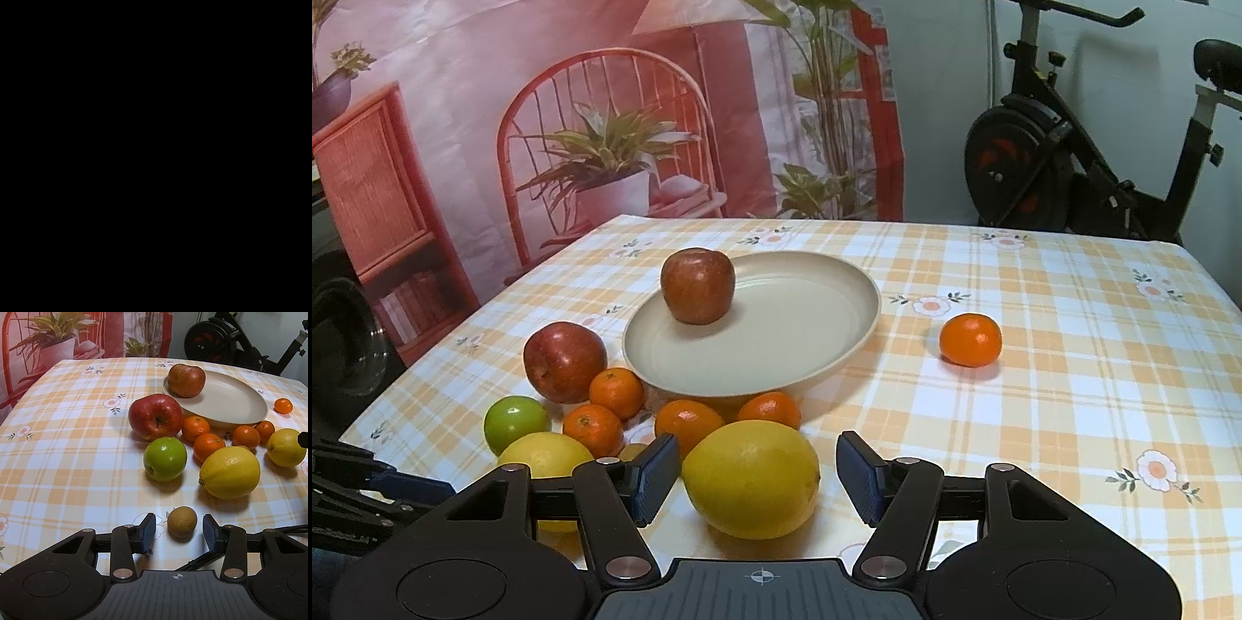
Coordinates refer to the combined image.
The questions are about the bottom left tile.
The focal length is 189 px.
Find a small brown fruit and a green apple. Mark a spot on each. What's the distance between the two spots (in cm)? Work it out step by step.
Small brown fruit: pixel (182, 521), depth ~ 14.9 cm
Green apple: pixel (165, 459), depth ~ 18.1 cm
Gap across the image ~ 5.5 cm
Depth gap = 18.1 - 14.9 = 3.2 cm
Straight-line distance = sqrt(gap across the image**2 + depth gap**2) = sqrt(5.5**2 + 3.2**2) = 6.4 cm
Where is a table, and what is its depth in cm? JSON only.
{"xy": [56, 459], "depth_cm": 21.0}
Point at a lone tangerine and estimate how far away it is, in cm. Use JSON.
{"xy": [283, 406], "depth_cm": 33.7}
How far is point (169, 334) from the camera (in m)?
0.868
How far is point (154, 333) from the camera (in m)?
0.782
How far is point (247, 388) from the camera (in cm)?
35.1
